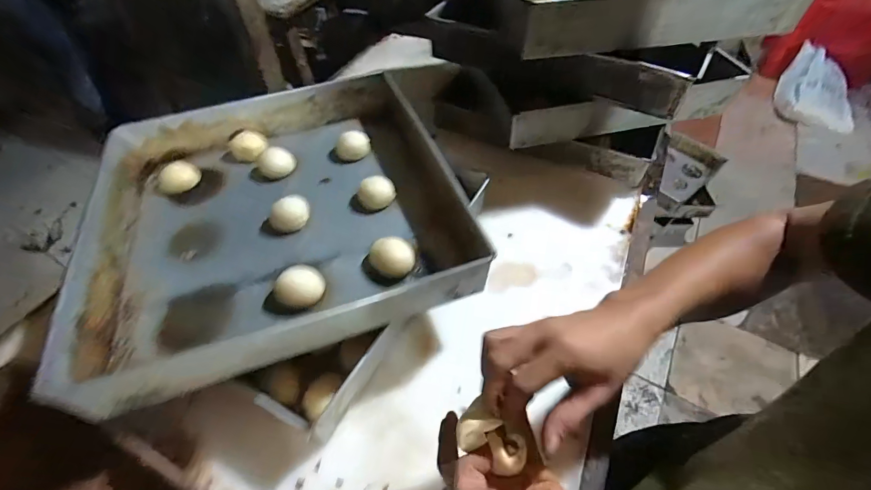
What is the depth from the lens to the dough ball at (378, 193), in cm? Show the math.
Opposite edges: (356, 193), (396, 193)
Physical span parallel to the image plane ≈ 5.6 cm
Apparent span = 396 - 356 = 40 px
Focal length ≈ 380 px
Distance = focal length × physical span / apparent span = 380 × 5.6 / 40 = 53.2 cm
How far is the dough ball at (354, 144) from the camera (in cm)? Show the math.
Opposite edges: (334, 148), (370, 148)
Physical span parallel to the image plane ≈ 5.7 cm
Apparent span = 370 - 334 = 36 px
Distance = focal length × physical span / apparent span = 380 × 5.7 / 36 = 60.2 cm
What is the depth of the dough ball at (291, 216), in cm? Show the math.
Opposite edges: (268, 217), (309, 216)
Physical span parallel to the image plane ≈ 5.5 cm
Apparent span = √((309 - 268)² + (217 - 216)²) = 41 px
Distance = focal length × physical span / apparent span = 380 × 5.5 / 41 = 51.0 cm
